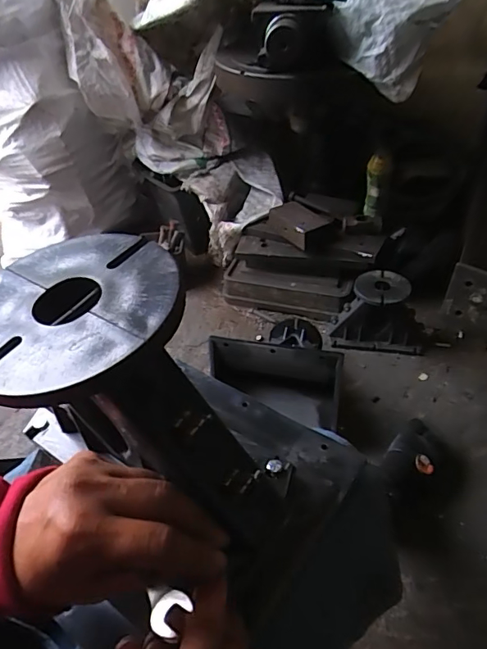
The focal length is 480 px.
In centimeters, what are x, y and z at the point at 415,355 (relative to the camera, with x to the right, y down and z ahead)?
(39.8, 7.1, 110.5)

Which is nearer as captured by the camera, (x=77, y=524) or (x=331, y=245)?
(x=77, y=524)

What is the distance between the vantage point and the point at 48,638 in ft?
1.195

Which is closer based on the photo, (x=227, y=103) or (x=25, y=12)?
(x=25, y=12)

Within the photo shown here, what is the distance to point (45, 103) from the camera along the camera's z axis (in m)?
1.165

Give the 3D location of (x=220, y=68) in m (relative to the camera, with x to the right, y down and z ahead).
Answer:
(-0.045, -0.514, 0.958)

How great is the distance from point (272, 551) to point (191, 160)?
1.193m

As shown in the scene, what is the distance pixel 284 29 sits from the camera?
0.771 metres

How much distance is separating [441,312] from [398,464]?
51.3 cm

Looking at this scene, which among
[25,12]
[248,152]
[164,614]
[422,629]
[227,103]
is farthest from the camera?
[248,152]

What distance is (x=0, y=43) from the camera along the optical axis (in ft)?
3.608

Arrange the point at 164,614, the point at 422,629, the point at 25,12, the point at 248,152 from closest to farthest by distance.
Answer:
the point at 164,614 → the point at 422,629 → the point at 25,12 → the point at 248,152

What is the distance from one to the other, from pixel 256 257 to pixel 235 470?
99.6cm

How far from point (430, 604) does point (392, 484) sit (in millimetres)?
179

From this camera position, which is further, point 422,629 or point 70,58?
point 70,58

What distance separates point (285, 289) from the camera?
1221 mm

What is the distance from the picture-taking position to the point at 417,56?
2.744ft

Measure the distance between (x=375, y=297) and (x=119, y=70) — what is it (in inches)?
31.76

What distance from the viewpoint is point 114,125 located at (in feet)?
4.901

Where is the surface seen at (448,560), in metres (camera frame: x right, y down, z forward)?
(0.326, 0.375, 0.759)

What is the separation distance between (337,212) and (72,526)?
45.05 inches

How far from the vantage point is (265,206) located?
1.347m

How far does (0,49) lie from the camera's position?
1108 millimetres
